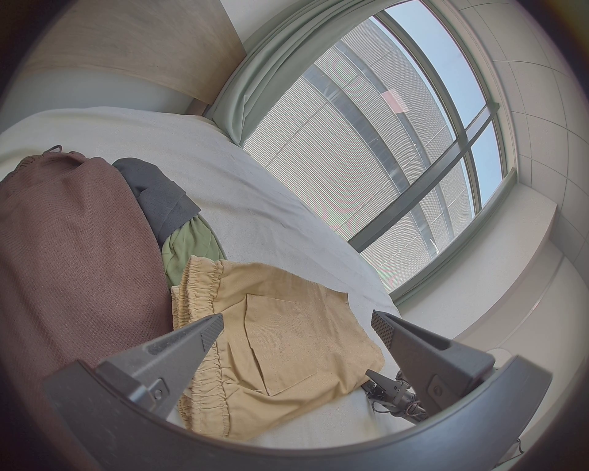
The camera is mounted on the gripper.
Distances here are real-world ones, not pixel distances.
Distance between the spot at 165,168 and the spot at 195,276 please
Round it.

28 centimeters

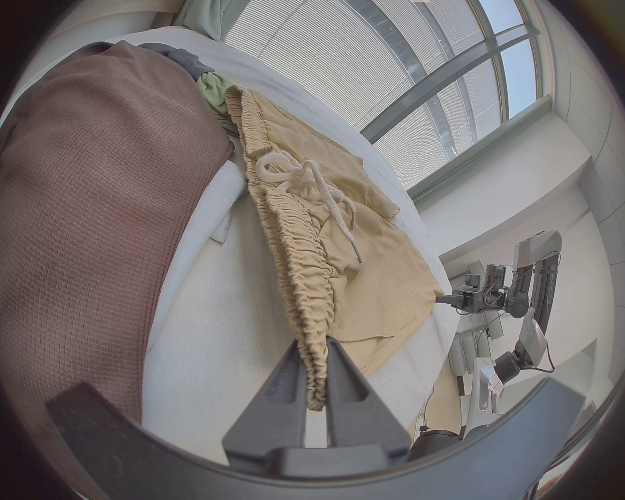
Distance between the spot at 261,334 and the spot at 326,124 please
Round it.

65 centimeters

